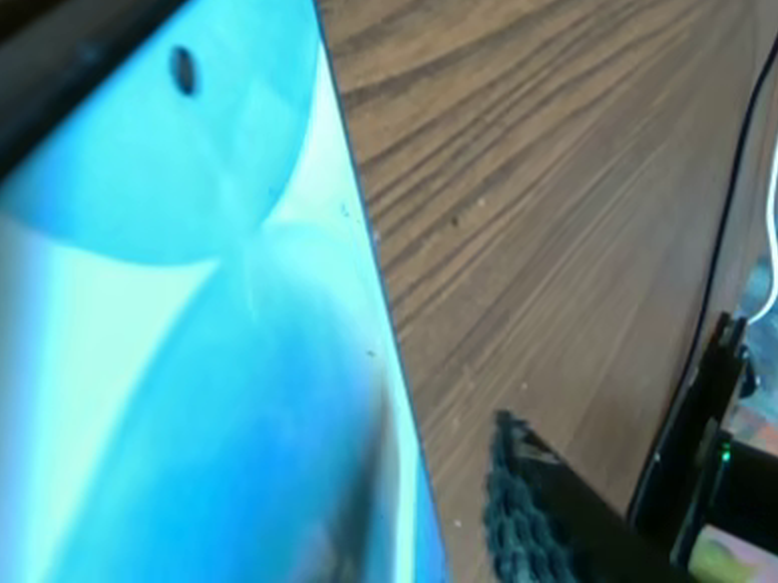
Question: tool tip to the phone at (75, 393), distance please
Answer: About 47 millimeters.

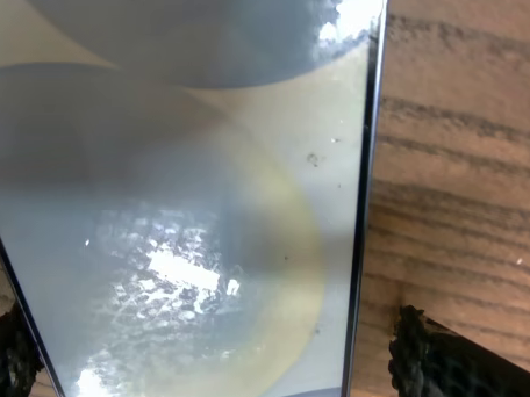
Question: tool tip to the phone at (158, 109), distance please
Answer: About 57 millimeters.

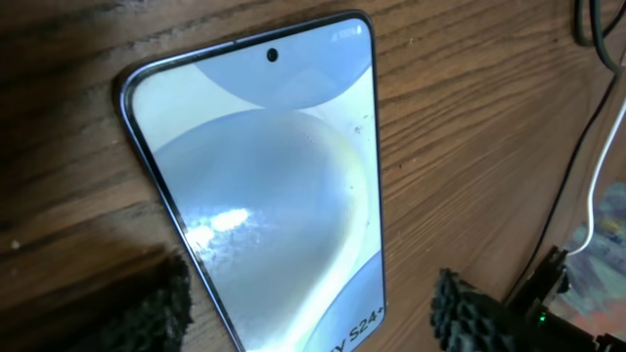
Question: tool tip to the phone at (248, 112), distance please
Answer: About 54 millimeters.

